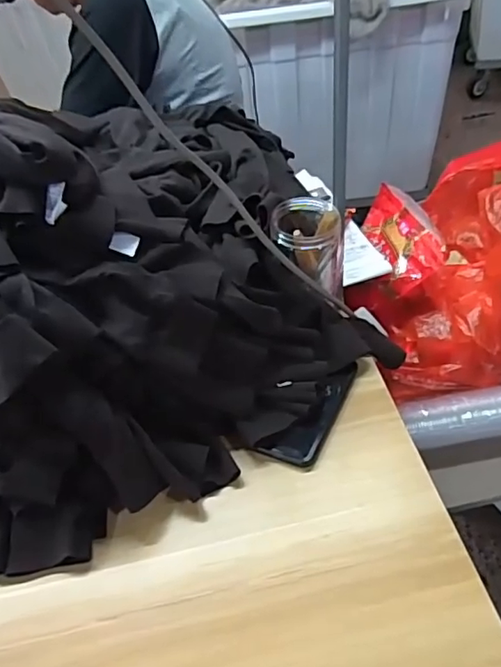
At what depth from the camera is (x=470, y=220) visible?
0.836 m

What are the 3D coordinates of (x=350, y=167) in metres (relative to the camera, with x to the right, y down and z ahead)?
(0.317, -0.527, 1.748)

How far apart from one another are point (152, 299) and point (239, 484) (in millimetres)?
209

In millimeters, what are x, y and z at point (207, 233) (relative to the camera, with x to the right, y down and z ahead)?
(-53, -124, 688)

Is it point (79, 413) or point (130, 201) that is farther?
point (130, 201)

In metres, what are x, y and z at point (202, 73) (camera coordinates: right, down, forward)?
(-0.089, -0.479, 1.032)

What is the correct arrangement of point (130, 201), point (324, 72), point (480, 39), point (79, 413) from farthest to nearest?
point (480, 39)
point (324, 72)
point (130, 201)
point (79, 413)

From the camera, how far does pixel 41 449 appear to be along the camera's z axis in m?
0.515

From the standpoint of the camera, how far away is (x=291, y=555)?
49.5 cm

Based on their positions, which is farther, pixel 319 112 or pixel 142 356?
pixel 319 112

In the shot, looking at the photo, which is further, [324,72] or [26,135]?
[324,72]

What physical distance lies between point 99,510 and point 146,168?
423mm

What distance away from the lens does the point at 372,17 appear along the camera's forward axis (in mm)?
1401

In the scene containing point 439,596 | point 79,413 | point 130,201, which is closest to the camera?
point 439,596

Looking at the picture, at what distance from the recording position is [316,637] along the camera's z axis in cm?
45.1

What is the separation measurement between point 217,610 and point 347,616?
0.371 feet

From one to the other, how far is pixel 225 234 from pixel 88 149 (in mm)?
278

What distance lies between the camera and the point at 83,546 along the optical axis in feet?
1.688

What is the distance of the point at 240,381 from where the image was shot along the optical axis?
58.4 cm

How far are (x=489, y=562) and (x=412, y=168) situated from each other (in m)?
1.170

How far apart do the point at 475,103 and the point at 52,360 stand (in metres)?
2.634

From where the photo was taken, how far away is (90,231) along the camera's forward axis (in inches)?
21.48

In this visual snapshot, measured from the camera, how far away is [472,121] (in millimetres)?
2555
